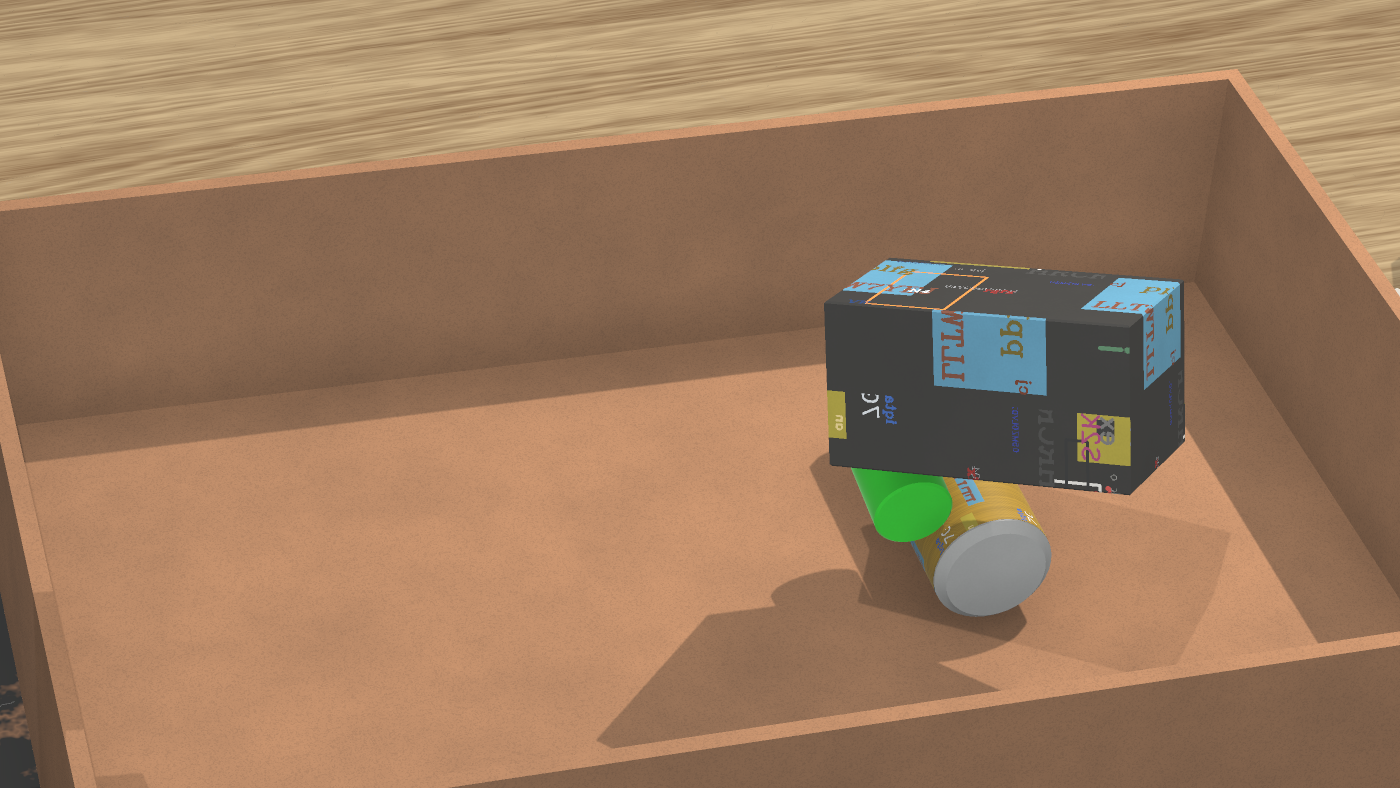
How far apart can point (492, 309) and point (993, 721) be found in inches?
16.21

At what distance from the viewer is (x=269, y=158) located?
343.9cm

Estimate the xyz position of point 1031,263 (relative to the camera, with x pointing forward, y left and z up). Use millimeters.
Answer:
(1804, -158, 62)

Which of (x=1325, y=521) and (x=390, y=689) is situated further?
(x=1325, y=521)

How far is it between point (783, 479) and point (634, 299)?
0.119 m

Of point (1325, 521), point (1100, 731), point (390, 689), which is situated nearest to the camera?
point (1100, 731)

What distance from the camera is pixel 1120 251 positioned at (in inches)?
71.44

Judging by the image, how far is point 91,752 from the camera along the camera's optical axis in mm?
1530

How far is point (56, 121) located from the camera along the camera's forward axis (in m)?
3.467

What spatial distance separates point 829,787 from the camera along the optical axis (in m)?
1.410

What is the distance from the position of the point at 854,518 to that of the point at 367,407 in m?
0.230

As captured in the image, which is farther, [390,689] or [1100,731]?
[390,689]

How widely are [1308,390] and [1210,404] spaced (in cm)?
5.5

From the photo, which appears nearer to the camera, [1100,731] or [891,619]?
[1100,731]

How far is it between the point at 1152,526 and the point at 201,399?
17.08 inches

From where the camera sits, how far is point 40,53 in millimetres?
3557

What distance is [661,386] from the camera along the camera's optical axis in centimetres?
174.8

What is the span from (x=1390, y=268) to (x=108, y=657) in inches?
80.07

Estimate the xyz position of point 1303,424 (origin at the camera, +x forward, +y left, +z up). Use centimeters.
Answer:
(173.3, -27.7, -1.4)

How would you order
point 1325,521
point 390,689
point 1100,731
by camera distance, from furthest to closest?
point 1325,521 > point 390,689 > point 1100,731

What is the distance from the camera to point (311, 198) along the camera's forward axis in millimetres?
1667

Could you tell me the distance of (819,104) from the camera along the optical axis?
356.4 cm

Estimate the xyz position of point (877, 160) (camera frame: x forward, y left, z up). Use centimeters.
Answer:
(174.1, -8.2, 10.8)
